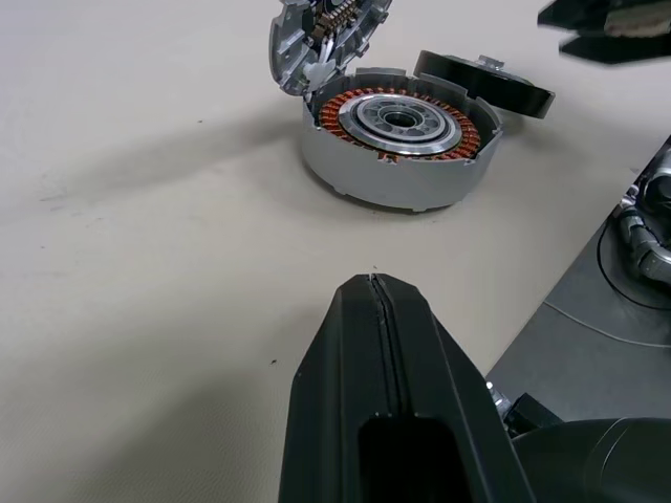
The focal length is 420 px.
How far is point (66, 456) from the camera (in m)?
0.102
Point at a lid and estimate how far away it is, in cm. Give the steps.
Position in the image: (483, 78)
Endpoints: (420, 54), (550, 104)
Span in pixels = √((550 - 420)² + (104 - 54)²) = 139 px
Real span ≈ 8.1 cm
Depth = focal length · real span / span in pixels = 420 · 8.1 / 139 = 24.5 cm
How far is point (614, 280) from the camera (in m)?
1.179
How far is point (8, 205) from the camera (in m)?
0.163
